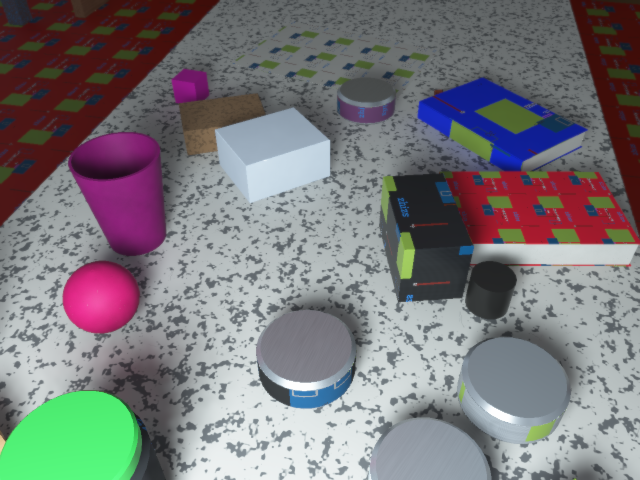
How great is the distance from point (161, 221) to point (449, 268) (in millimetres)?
304

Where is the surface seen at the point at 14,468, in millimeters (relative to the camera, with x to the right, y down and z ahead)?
(-178, 133, 336)

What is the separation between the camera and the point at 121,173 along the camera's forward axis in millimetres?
628

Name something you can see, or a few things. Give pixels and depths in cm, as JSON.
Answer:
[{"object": "ball", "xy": [101, 297], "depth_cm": 50.0}, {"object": "book", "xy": [542, 218], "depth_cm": 61.5}]

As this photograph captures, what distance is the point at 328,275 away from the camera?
59.8 centimetres

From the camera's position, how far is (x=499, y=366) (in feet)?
1.539

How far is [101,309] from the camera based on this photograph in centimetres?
50.1

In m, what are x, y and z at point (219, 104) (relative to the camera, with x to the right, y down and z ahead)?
(-0.138, -0.187, 0.796)

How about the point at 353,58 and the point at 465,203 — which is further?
the point at 353,58

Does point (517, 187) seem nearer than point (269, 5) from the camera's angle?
Yes

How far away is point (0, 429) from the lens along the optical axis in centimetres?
46.9

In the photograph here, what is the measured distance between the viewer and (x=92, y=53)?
99.97 inches

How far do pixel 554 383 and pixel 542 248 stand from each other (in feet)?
0.578

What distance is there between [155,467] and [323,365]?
0.499 feet

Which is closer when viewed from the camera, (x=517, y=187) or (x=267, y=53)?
(x=517, y=187)

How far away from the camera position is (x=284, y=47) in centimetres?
102.4

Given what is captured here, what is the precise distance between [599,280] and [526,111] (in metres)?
0.300

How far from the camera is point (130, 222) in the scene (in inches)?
23.02
